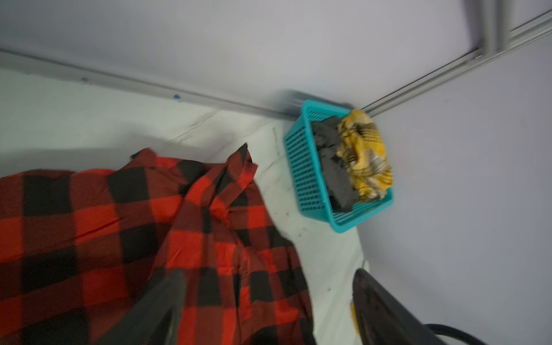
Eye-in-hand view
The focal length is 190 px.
distance camera the point at (462, 193)
Measure in centimeters. Answer in JSON.
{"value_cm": 47.9}
Give me the difference in range between the point at (345, 47) and the point at (241, 302), the first being farther. Measure in centimeters. Answer in JSON.
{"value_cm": 5.4}
Work out how far the point at (426, 142) is from the camera's viewpoint. Measure in centimeters. Answer in JSON.
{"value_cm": 53.1}
How far does the camera sit from the point at (271, 323)? Measure in centimeters. Answer in JSON.
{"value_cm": 30.8}
